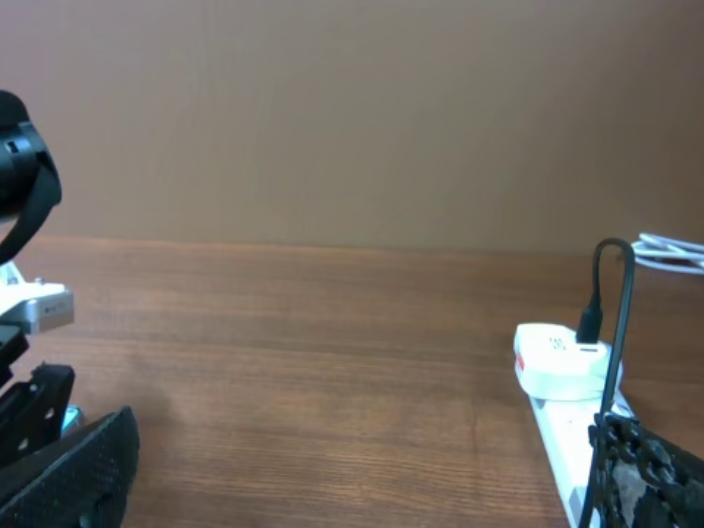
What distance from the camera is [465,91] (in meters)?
0.557

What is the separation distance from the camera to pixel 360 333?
18.22 inches

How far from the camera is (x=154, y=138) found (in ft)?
2.011

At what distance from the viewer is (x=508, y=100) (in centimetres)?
55.7

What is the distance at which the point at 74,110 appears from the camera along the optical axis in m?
0.606

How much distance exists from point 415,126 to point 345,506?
436mm

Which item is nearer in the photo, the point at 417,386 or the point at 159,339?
the point at 417,386

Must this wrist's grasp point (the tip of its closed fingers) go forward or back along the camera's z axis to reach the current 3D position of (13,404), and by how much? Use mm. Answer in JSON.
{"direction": "forward", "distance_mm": 154}

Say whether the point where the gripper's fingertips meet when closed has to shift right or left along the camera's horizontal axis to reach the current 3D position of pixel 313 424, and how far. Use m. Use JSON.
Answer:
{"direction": "left", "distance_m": 0.031}

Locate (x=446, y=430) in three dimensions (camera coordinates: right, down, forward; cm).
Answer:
(7.0, 12.3, 34.9)

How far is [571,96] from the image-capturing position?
0.548 metres

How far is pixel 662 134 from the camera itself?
0.557 meters

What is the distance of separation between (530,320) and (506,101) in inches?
10.29

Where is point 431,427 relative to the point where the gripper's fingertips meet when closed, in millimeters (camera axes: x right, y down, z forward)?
(57, 87, 257)

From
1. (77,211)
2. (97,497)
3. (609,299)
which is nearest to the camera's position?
(97,497)

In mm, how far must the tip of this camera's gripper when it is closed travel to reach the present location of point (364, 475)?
242

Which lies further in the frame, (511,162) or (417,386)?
(511,162)

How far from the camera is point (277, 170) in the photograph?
0.617 meters

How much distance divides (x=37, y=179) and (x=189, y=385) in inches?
7.93

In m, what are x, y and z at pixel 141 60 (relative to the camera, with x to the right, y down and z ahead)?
(-0.251, -0.243, 0.573)

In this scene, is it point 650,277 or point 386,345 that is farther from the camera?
point 650,277

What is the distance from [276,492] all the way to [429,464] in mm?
102

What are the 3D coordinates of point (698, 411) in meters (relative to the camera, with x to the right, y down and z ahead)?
(0.276, 0.117, 0.366)

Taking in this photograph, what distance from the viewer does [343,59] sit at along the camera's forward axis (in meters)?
0.553

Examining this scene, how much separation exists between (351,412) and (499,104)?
40.1 centimetres

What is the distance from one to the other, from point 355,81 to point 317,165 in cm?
11.3

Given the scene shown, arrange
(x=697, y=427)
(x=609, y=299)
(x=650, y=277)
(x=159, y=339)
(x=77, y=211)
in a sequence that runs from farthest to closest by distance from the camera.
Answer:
(x=77, y=211), (x=650, y=277), (x=609, y=299), (x=159, y=339), (x=697, y=427)
